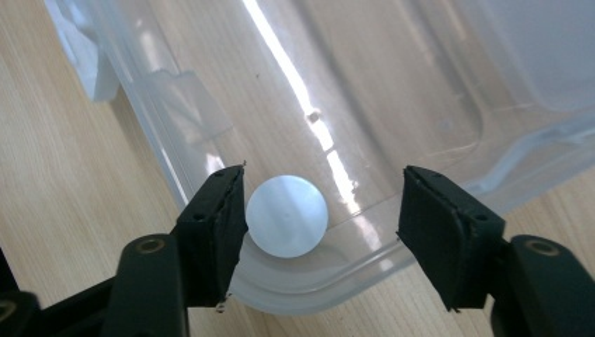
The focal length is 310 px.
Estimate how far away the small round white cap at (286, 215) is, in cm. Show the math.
Physical size ≈ 3.9 cm
Opposite edges: (286, 176), (286, 257)
Apparent size = 257 - 176 = 81 px
Distance = focal length · physical size / apparent size = 310 · 3.9 / 81 = 14.9 cm
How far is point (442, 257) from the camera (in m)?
0.077
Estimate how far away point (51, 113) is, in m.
0.205
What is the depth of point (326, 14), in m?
0.216
